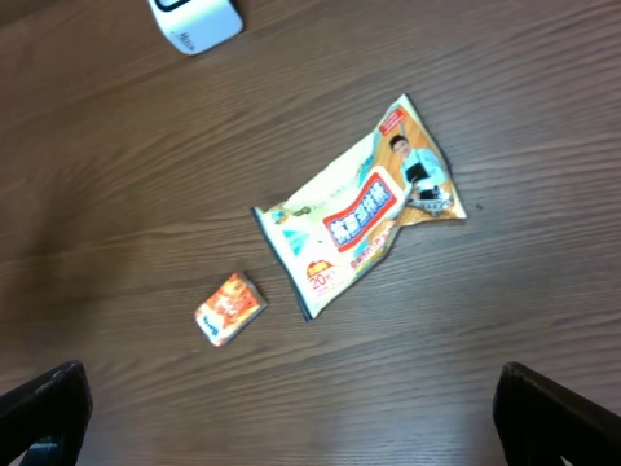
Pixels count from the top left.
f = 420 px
Operator: How far is the point at (490, 316) from me, looking through this camera? (in centimeters)
Robot: Somewhere near 41.9 centimeters.
Operator: ok so the point at (152, 207) and the point at (603, 363), which one is further away from the camera in this shot
Robot: The point at (152, 207) lies farther out.
Operator: Quick one: the point at (89, 324) or the point at (307, 110), which is farther out from the camera?
Robot: I'd go with the point at (89, 324).
Operator: In this picture, how far from the camera is the point at (340, 77)? (in centimeters)
Robot: About 47.5 centimeters from the camera.
Operator: Roughly how far is the point at (490, 316) from the point at (340, 77) in the actual scene? (in centimeters)
Robot: Just about 30.0 centimeters.
Operator: What's the camera's distance to the point at (414, 219)? (in centimeters)
Robot: The point at (414, 219) sits about 42.5 centimeters away.
